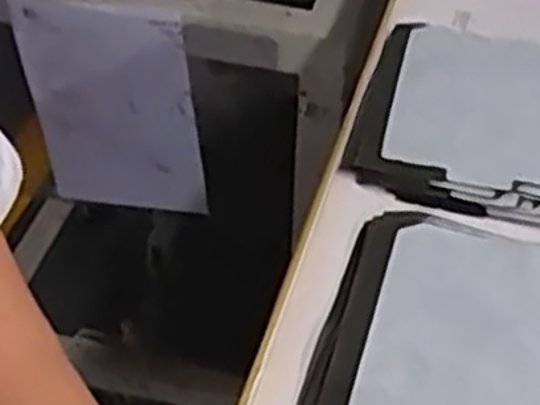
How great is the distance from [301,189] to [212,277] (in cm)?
36.5

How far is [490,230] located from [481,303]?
0.054 metres

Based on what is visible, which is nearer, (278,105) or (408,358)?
(408,358)

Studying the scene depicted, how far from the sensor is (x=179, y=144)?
85.3 centimetres

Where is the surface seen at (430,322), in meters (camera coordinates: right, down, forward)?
(0.066, 0.049, 0.395)

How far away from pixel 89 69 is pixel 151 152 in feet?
0.296

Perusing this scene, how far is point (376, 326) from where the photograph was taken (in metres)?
0.390

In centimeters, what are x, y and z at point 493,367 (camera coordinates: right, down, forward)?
(8.8, 6.5, 37.6)

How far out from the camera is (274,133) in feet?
4.482

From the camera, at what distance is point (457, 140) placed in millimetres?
474

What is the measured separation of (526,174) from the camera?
455mm

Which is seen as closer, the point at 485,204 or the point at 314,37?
the point at 485,204

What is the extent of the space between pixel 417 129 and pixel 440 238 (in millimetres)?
75

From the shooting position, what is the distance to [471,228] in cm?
43.4

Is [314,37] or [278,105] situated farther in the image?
[278,105]

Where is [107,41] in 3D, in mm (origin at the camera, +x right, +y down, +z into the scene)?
(-126, -126, 794)

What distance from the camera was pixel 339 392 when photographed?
0.368 m

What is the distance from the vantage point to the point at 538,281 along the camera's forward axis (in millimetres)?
412

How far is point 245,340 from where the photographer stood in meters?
1.168

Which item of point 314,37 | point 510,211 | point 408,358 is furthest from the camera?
point 314,37

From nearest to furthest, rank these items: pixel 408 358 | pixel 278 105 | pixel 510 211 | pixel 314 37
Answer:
pixel 408 358 → pixel 510 211 → pixel 314 37 → pixel 278 105

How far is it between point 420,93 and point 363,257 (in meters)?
0.120

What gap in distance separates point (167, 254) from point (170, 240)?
0.062 ft
